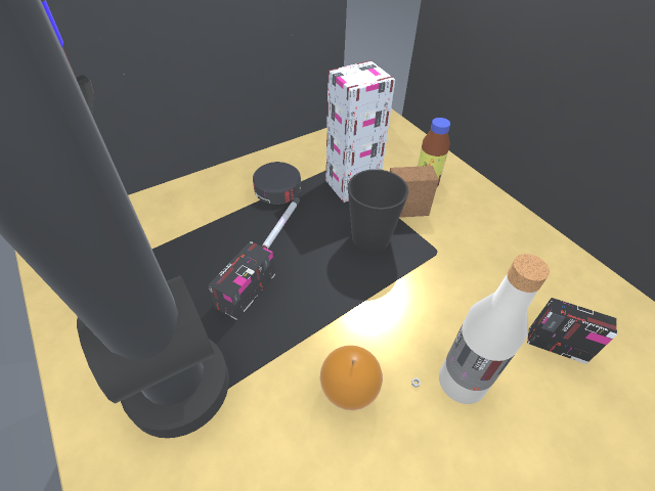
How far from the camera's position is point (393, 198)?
65.9 centimetres

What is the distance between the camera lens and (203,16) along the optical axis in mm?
829

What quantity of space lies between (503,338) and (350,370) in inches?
6.51

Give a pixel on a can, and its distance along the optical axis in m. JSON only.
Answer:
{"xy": [276, 182], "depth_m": 0.733}

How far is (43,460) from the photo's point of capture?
3.649 feet

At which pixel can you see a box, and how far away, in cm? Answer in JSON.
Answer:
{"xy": [243, 280], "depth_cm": 56.5}

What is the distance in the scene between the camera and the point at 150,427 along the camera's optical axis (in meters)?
0.46

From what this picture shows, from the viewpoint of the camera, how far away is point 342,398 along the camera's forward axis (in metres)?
0.47

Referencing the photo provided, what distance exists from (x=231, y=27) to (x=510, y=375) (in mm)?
823

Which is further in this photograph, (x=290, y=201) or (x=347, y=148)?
(x=290, y=201)

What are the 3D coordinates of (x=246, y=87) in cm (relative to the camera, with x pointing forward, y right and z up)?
(97.8, -18.8, 36.6)

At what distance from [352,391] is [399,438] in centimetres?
8.7

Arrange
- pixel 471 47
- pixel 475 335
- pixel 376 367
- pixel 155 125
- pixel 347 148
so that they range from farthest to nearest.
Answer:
pixel 155 125 → pixel 471 47 → pixel 347 148 → pixel 376 367 → pixel 475 335

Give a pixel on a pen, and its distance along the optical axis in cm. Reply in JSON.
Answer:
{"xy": [280, 223], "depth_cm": 70.1}

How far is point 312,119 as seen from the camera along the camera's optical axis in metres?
1.15

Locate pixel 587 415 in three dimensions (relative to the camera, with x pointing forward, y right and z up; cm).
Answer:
(51.1, 31.5, -20.6)

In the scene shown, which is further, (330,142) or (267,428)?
(330,142)

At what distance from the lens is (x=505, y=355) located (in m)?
0.42

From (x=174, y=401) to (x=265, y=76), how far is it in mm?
769

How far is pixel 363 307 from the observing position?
60.9 cm
